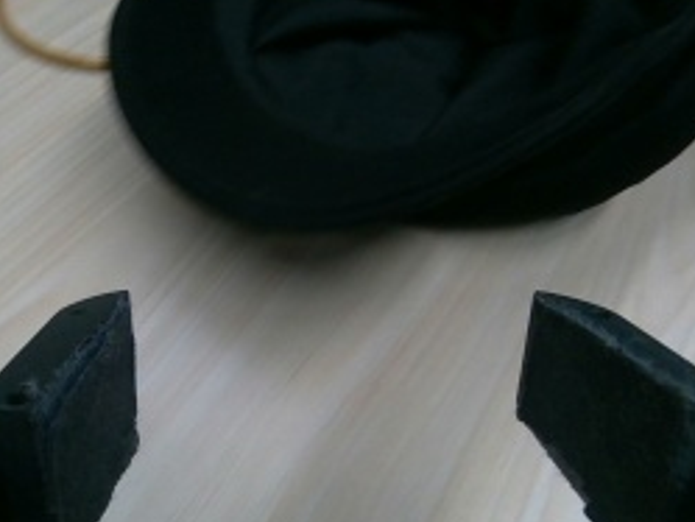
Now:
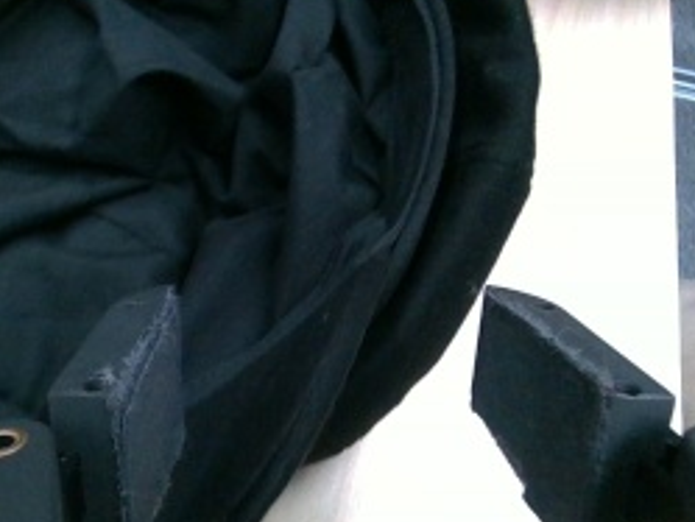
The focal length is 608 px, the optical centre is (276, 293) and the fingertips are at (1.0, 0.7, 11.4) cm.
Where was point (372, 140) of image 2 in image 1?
out of view
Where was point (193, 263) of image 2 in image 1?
[474, 71]
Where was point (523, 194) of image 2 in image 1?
out of view
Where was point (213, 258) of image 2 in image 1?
[487, 73]
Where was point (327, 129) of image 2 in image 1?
out of view
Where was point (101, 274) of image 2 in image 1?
[400, 65]
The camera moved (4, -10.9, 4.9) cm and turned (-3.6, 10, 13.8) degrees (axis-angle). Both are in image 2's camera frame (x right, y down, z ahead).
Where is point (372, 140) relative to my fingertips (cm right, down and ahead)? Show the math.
Match in image 1: out of view, so can't triangulate
Depth by eye ≈ 18.9 cm
Right of the camera = (x − centre x) × depth ÷ focal length = (372 − 276) × 18.9 ÷ 608 = 3.0 cm
Down from the camera = (y − centre y) × depth ÷ focal length = (140 − 293) × 18.9 ÷ 608 = -4.8 cm
Offset = (right, down, depth) − fingertips = (3.0, -4.8, 18.9) − (1.0, 0.7, 11.4) = (2.0, -5.5, 7.5) cm
Between the fingers? no
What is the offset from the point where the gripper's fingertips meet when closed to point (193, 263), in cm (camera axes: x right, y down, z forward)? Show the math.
Match in image 1: (474, 71)
Lens distortion: small
With the camera's turn undone = (474, 71) rotated by (3.6, -10, -13.8) degrees = (305, 7)
Disparity in y = 7 − 263 = -256 px
Pixels from centre = 7 − 293 = -286 px
Depth = (focal length × move down − pixels from centre × move ahead) ÷ disparity = (608 × (-10.9) − (-286) × 4.9) ÷ (-256) = (-6627.2 − (-1401.4)) ÷ (-256) = -5225.8 ÷ (-256) = 20.4 cm
Right of the camera = (x − centre x) × depth ÷ focal length = (193 − 276) × 20.4 ÷ 608 = -2.8 cm
Down from the camera = (y − centre y) × depth ÷ focal length = (263 − 293) × 20.4 ÷ 608 = -1.0 cm
Offset = (right, down, depth) − fingertips = (-2.8, -1.0, 20.4) − (1.0, 0.7, 11.4) = (-3.8, -1.7, 9.0) cm
Between the fingers? no
